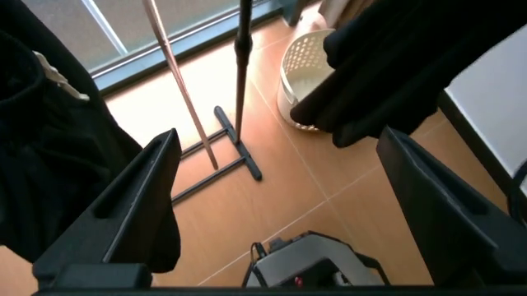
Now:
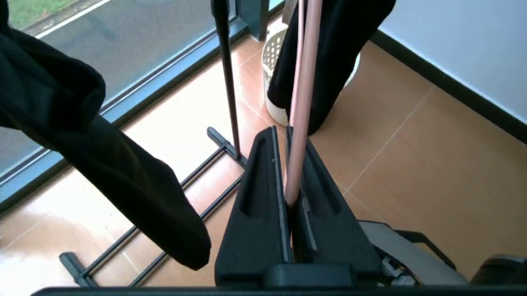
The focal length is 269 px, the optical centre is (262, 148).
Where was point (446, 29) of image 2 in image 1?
[476, 70]
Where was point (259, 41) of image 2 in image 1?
[289, 26]
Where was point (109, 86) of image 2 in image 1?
[130, 42]
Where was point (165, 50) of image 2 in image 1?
[192, 16]
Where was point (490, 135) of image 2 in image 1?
[479, 181]
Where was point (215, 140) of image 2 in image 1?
[219, 120]
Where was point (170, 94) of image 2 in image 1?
[187, 61]
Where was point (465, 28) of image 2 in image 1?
[494, 76]
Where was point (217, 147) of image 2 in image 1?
[220, 128]
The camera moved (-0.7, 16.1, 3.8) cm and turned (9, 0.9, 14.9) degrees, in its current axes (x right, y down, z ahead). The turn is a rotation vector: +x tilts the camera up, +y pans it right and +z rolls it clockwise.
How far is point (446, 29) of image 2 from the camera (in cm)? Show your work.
In image 1: (476, 70)
Lens distortion: small
Corrected for the turn = (476, 70) rotated by (-9, -0.9, -14.9) degrees = (439, 66)
Parallax in y = 66 - 29 = 37 px
Pixels from centre = 66 - 148 = -82 px
Depth = (focal length * move down - pixels from centre * move ahead) / parallax = (269 * 16.1 - (-82) * 3.8) / 37 = (4330.9 - (-311.6)) / 37 = 4642.5 / 37 = 125.5 cm
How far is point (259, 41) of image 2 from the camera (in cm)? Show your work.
In image 1: (289, 26)
Lens distortion: small
Corrected for the turn = (289, 26) rotated by (-9, -0.9, -14.9) degrees = (258, 71)
Parallax in y = 71 - 41 = 30 px
Pixels from centre = 71 - 148 = -77 px
Depth = (focal length * move down - pixels from centre * move ahead) / parallax = (269 * 16.1 - (-77) * 3.8) / 30 = (4330.9 - (-292.6)) / 30 = 4623.5 / 30 = 154.1 cm
